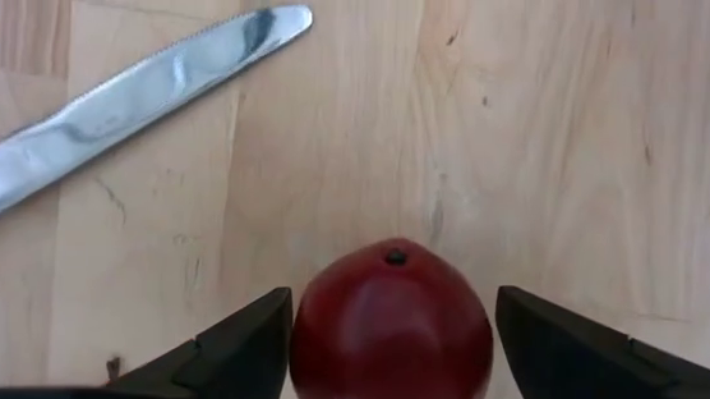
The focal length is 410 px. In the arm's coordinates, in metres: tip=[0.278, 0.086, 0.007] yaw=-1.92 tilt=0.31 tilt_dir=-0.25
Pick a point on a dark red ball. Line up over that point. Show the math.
Dark red ball: at (390, 345)
Where the gripper would land: (392, 302)
Error right in the image ≈ -0.002 m
Error up in the image ≈ -0.003 m
Image right, in the arm's axes = (cos(yaw), sin(yaw)) = (cos(-1.92), sin(-1.92)) = (-0.342, -0.940)
Image up, in the arm's axes = (-sin(yaw), cos(yaw)) = (0.940, -0.342)
Move = error right × image right + error up × image up = -0.002 × (-0.342, -0.940) + (-0.003) × (0.940, -0.342) = (-0.002, 0.003) m
New position = tip + move = (0.278, 0.086) + (-0.002, 0.003) = (0.276, 0.089) m
Distance to move = √((-0.002)² + 0.003²) = 0.004 m
Lined up already (within 0.02 m)? 0.004 < 0.02, so yes
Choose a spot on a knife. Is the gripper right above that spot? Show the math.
Knife: at (121, 95)
Where the gripper would land: (392, 302)
Error right in the image ≈ -0.075 m
Error up in the image ≈ 0.056 m
Image right, in the arm's axes = (cos(yaw), sin(yaw)) = (cos(-1.92), sin(-1.92)) = (-0.342, -0.940)
Image up, in the arm's axes = (-sin(yaw), cos(yaw)) = (0.940, -0.342)
Move = error right × image right + error up × image up = -0.075 × (-0.342, -0.940) + 0.056 × (0.940, -0.342) = (0.078, 0.051) m
New position = tip + move = (0.278, 0.086) + (0.078, 0.051) = (0.356, 0.137) m
Distance to move = √(0.078² + 0.051²) = 0.093 m
Lined up (within 0.02 m)? 0.093 ≥ 0.02, so no
